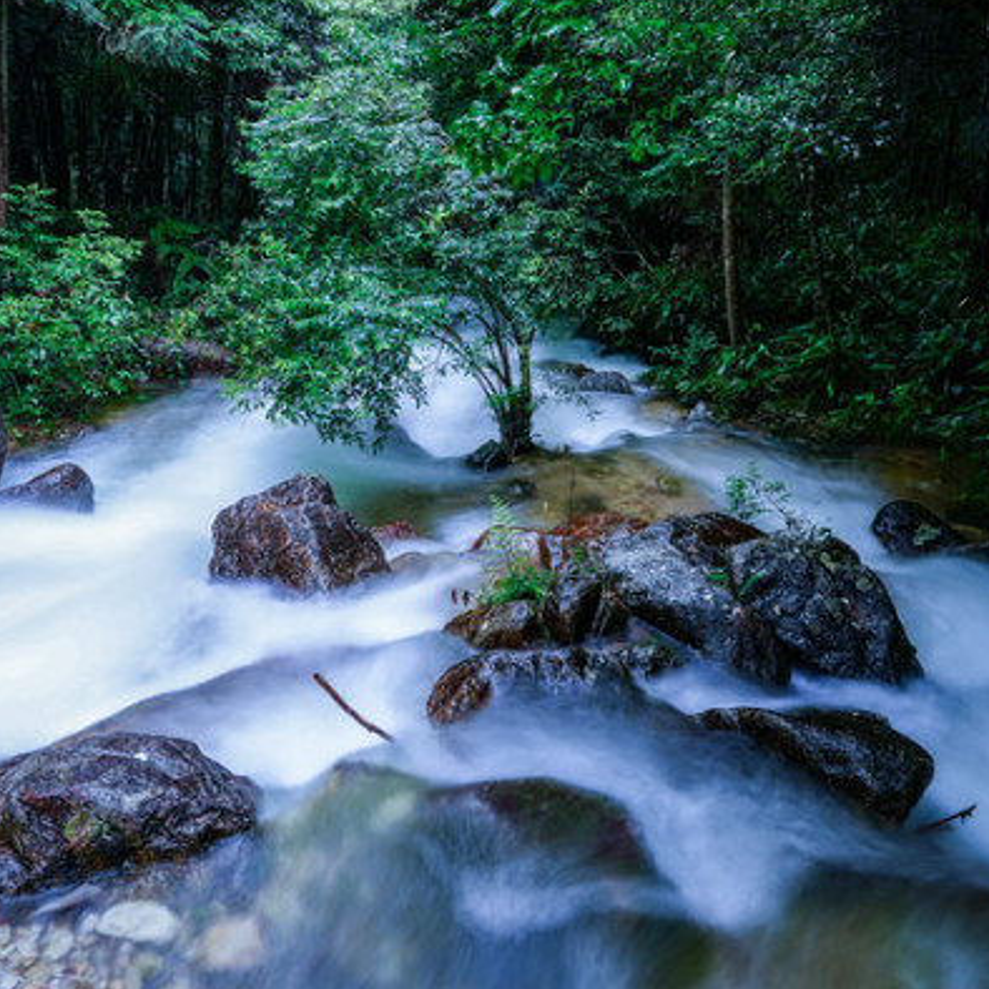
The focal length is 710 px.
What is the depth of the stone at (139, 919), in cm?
280.9
